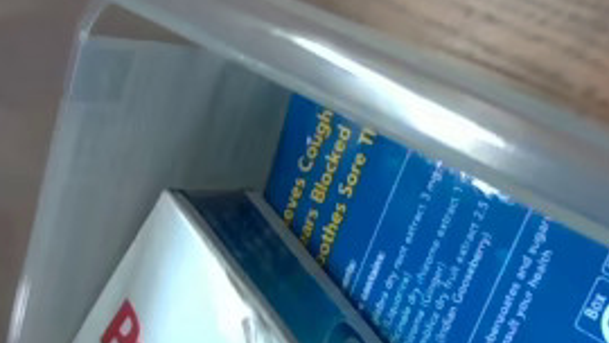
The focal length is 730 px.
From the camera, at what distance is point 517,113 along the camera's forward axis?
14.4 cm

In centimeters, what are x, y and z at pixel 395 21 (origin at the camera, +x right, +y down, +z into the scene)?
(2.1, -3.3, 16.2)

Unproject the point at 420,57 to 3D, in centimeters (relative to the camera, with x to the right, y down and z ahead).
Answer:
(2.6, -2.5, 15.8)

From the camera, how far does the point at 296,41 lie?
17.1cm

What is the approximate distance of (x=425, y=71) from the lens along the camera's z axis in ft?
0.52

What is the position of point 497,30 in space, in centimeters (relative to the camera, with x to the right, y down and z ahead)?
(4.0, -2.9, 14.8)

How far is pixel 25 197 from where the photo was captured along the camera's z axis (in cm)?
24.9

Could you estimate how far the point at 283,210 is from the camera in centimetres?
16.8

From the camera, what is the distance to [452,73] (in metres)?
0.15

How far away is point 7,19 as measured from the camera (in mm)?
249

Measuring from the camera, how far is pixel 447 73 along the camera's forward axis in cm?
15.5

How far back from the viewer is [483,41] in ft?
0.49
